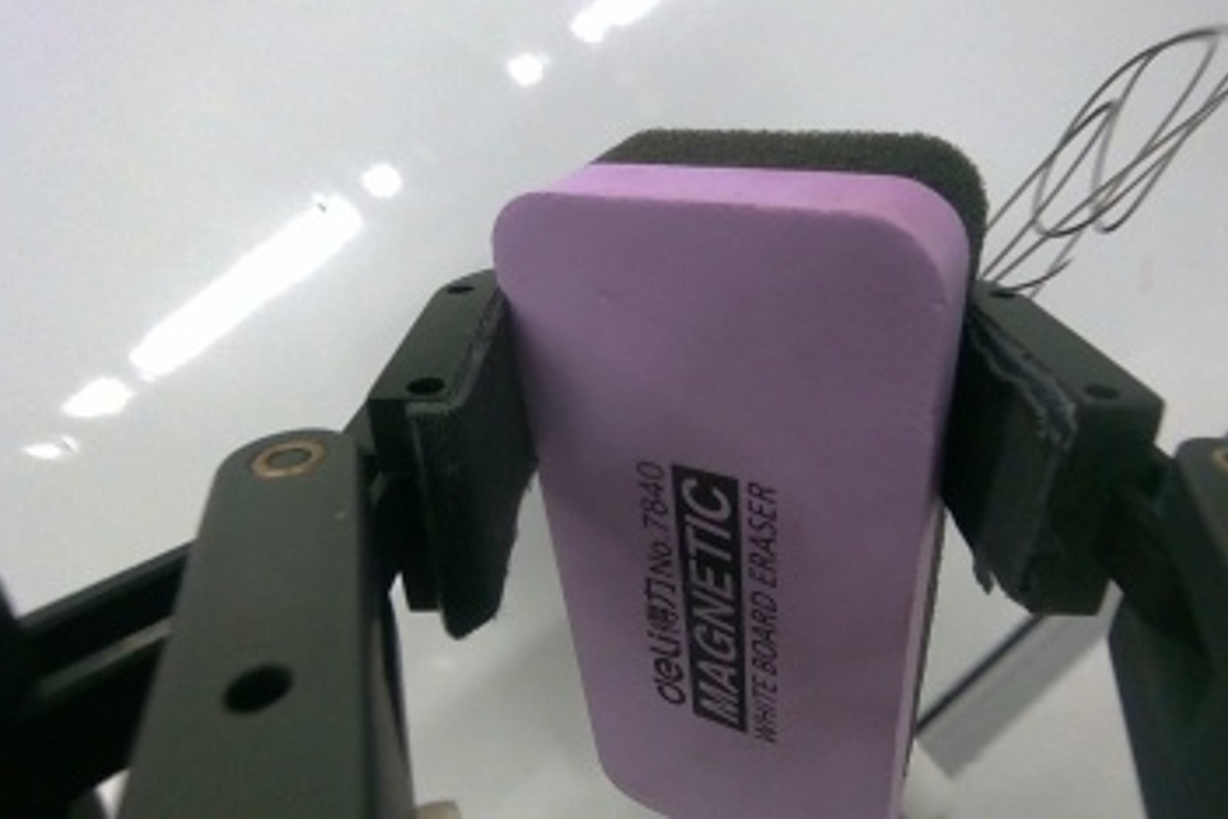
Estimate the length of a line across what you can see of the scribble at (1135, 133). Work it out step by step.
Real span ≈ 2.4 cm
Endpoints: (1094, 96), (1170, 164)
Span in the image = √((1170 - 1094)² + (164 - 96)²) = 102 px
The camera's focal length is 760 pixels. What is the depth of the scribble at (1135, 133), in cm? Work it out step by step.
Distance from the camera = focal length · real span / span in the image = 760 · 2.4 / 102 = 17.9 cm
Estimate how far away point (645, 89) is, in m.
0.154
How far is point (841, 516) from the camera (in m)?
0.082
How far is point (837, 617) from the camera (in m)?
0.089
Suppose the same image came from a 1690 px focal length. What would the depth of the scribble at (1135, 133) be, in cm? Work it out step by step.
Distance from the camera = focal length · real span / span in the image = 1690 · 2.4 / 102 = 39.8 cm
